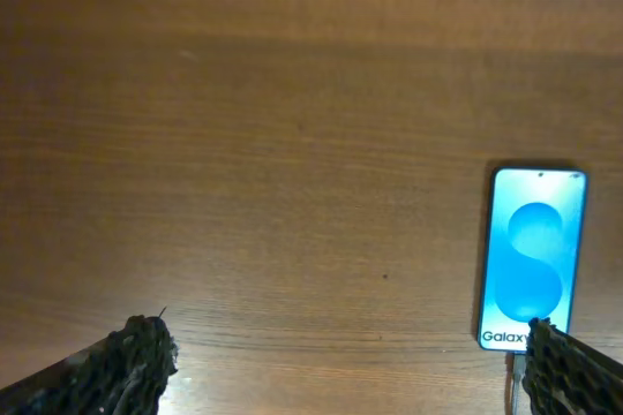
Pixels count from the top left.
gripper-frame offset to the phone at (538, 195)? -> Move the gripper 14.9 centimetres right, 5.3 centimetres down and 20.8 centimetres forward.
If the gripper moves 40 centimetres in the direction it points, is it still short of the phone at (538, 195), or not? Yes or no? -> No
